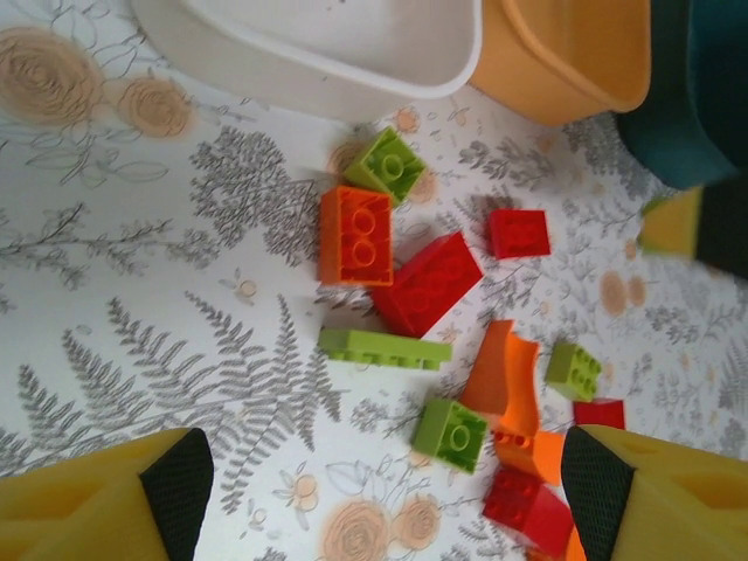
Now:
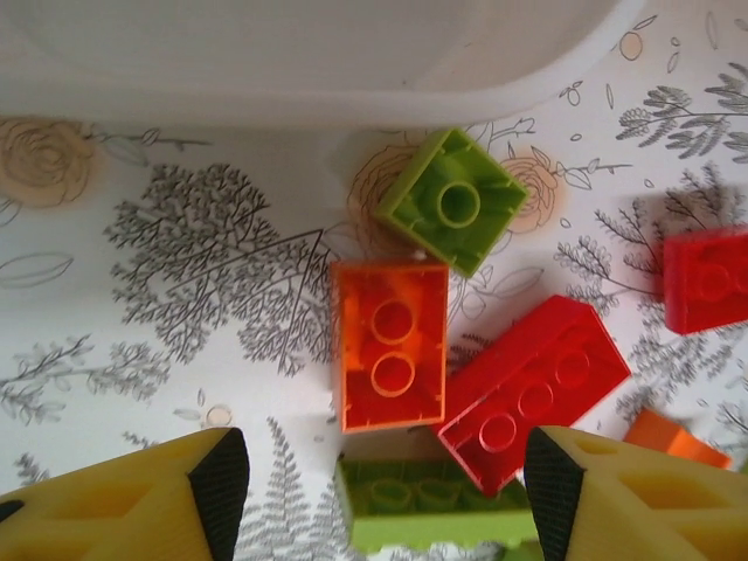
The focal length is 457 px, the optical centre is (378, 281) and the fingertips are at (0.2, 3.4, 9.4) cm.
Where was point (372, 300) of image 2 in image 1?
[351, 209]
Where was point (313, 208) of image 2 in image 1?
[309, 167]
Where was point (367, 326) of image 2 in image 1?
[349, 223]
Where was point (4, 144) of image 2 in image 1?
[138, 96]
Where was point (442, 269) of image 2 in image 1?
[387, 197]
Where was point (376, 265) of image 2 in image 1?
[354, 190]
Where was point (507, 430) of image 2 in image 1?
[424, 300]
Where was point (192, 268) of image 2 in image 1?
[239, 189]
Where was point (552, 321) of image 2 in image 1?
[441, 243]
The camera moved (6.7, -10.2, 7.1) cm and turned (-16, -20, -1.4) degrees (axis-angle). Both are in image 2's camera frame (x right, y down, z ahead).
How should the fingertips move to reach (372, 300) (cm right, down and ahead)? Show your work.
Match in image 1: (351, 209)
Lens distortion: small
Without the rotation = (351, 209) rotated by (16, 20, 1.4) degrees = (524, 62)
Shift in y = 62 - 300 = -238 px
Pixels from centre = 62 - 281 = -219 px
Depth = (focal length * move down - pixels from centre * move ahead) / shift = (457 * (-10.2) - (-219) * 7.1) / (-238) = (-4661.4 - (-1554.9)) / (-238) = -3106.5 / (-238) = 13.1 cm
Right of the camera = (x - centre x) * depth / focal length = (372 - 378) * 13.1 / 457 = -0.2 cm
Down from the camera = (y - centre y) * depth / focal length = (300 - 281) * 13.1 / 457 = 0.5 cm
From the fingertips = (right, down, depth) - fingertips = (-0.2, 0.5, 13.1) - (0.2, 3.4, 9.4) = (-0.4, -2.9, 3.7) cm
Between the fingers? no
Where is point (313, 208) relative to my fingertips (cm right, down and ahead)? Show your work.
Match in image 1: (309, 167)
Lens distortion: small
Without the rotation = (309, 167) rotated by (16, 20, 1.4) degrees = (478, 14)
Shift in y = 14 - 208 = -194 px
Pixels from centre = 14 - 281 = -267 px
Depth = (focal length * move down - pixels from centre * move ahead) / shift = (457 * (-10.2) - (-267) * 7.1) / (-194) = (-4661.4 - (-1895.7)) / (-194) = -2765.7 / (-194) = 14.3 cm
Right of the camera = (x - centre x) * depth / focal length = (313 - 378) * 14.3 / 457 = -2.0 cm
Down from the camera = (y - centre y) * depth / focal length = (208 - 281) * 14.3 / 457 = -2.3 cm
From the fingertips = (right, down, depth) - fingertips = (-2.0, -2.3, 14.3) - (0.2, 3.4, 9.4) = (-2.2, -5.7, 4.9) cm
Between the fingers? no
